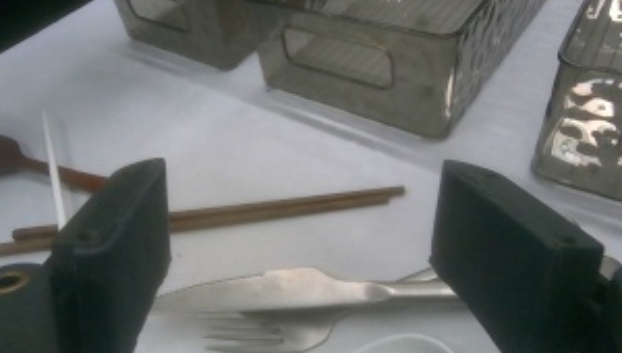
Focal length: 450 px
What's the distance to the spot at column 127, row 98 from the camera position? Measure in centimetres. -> About 37.5 centimetres.
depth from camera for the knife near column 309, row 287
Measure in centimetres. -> About 21.8 centimetres.
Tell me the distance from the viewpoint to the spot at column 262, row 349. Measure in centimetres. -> About 21.4 centimetres.
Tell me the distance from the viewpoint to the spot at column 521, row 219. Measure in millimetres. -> About 78 millimetres.
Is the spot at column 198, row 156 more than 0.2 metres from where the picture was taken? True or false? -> True.
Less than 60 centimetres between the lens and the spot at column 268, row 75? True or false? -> True.
